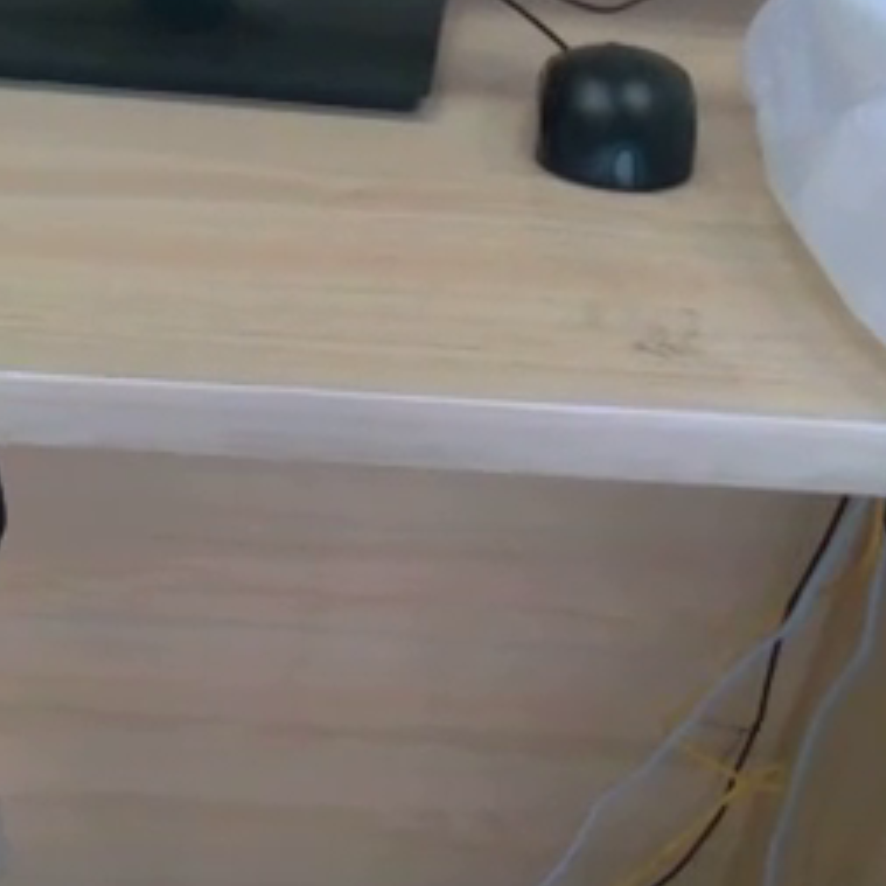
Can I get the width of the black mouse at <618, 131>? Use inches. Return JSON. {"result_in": 2.0}
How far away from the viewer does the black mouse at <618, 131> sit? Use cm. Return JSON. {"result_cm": 35.7}
